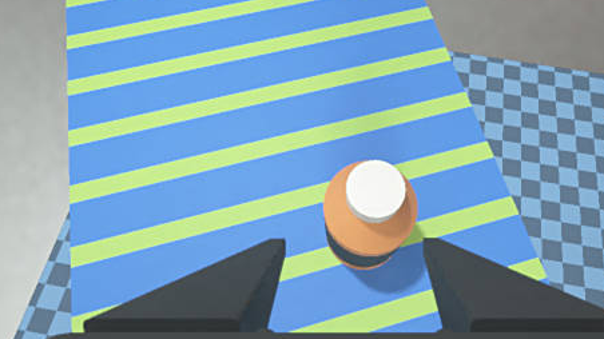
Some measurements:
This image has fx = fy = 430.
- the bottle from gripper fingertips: 7 centimeters.
